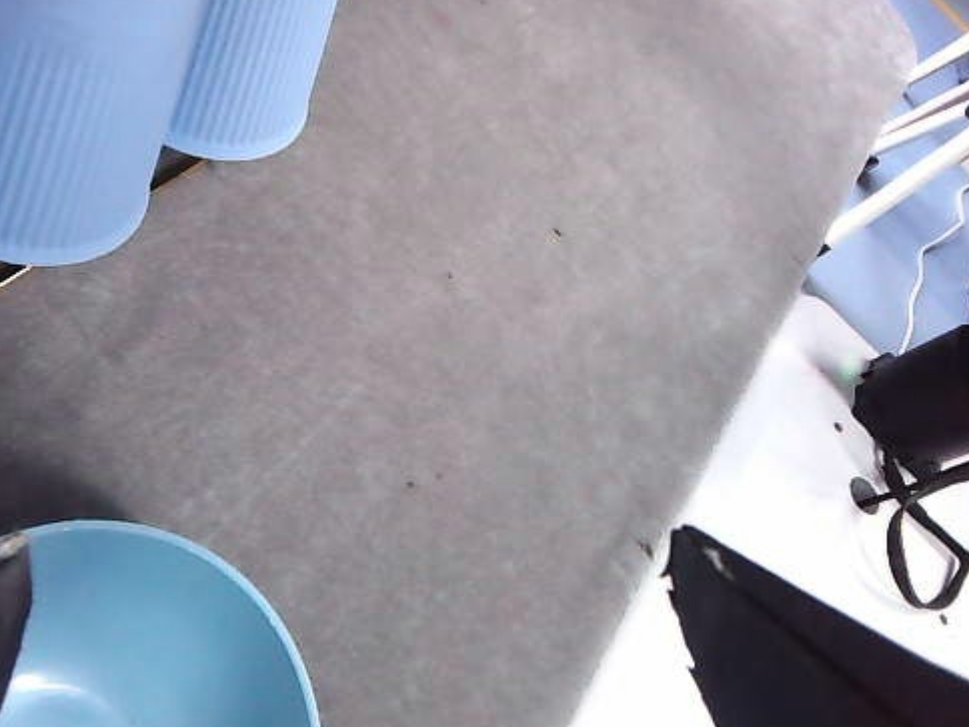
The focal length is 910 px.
Left or right: which lateral move takes the gripper away from the bowl at pixel (x=161, y=699)? Right.
Hey, if I nudge the gripper 5 cm forward, are the fingertips going to end up short of the bowl at pixel (x=161, y=699)? Yes.
